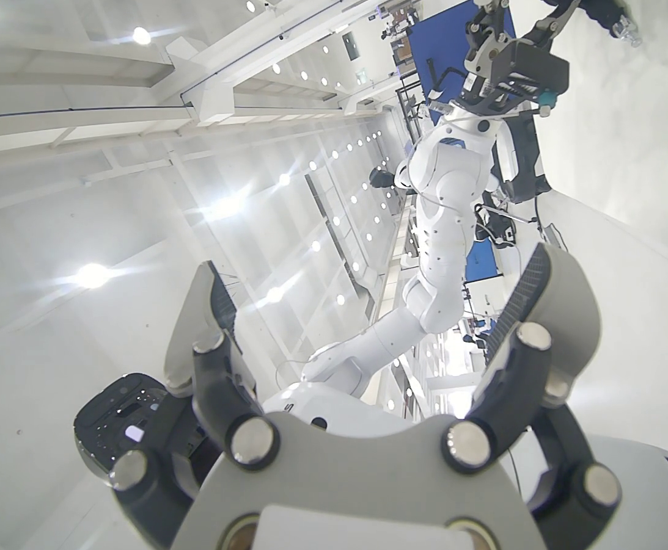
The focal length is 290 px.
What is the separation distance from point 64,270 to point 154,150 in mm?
1980

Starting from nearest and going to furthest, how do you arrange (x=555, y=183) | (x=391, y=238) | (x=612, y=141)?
1. (x=612, y=141)
2. (x=555, y=183)
3. (x=391, y=238)

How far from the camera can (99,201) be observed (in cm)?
332.6

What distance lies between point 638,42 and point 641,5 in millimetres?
35

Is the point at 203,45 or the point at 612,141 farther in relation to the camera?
the point at 203,45

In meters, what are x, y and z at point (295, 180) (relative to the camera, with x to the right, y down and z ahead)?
(-0.738, -1.924, 5.861)

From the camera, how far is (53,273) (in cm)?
286.6

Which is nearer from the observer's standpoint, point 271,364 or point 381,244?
point 271,364

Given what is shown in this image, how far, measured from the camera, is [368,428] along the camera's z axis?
48.6 cm

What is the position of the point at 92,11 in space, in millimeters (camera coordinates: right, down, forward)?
(-3134, -3343, 3265)

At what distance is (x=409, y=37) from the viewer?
0.964 meters

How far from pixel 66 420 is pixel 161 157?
3223 millimetres

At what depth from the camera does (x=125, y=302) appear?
3300 millimetres

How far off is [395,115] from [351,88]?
133.3cm

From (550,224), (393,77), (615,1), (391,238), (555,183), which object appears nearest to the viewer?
(615,1)

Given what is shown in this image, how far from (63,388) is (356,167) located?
670.0cm

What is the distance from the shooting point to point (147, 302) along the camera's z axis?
11.437 feet

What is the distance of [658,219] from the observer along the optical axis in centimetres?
27.8

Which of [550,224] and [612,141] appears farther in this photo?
[550,224]

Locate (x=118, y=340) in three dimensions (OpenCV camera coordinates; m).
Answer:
(-2.260, 0.699, 3.188)

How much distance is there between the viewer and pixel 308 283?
221.50 inches

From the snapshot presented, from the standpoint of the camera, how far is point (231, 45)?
4.569 meters

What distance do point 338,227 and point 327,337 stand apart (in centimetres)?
241.4
